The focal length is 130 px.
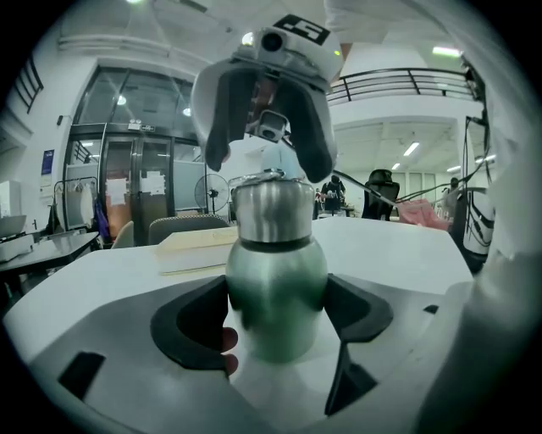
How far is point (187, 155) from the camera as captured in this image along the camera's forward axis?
279.2cm

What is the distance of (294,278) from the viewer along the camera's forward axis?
0.07 m

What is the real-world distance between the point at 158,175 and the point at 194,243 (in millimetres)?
3381

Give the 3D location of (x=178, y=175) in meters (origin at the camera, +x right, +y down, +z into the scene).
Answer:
(-2.368, -1.001, 2.665)

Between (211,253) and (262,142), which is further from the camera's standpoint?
(262,142)

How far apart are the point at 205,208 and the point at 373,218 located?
141.09 inches

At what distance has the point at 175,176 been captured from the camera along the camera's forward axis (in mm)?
2620

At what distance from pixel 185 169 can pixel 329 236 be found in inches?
143.23

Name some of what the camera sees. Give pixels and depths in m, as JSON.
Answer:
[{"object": "travel cup", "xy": [276, 284], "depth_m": 0.064}]

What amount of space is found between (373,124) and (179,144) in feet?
16.21

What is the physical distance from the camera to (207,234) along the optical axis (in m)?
0.29

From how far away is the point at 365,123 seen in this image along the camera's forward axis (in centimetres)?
239.3

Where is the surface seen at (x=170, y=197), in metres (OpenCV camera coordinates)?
(-2.452, -0.434, 2.545)

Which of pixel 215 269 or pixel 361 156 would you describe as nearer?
pixel 215 269

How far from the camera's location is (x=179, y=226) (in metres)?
0.41

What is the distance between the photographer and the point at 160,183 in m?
2.34

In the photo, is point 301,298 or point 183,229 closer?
point 301,298

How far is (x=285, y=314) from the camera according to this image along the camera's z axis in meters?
0.07
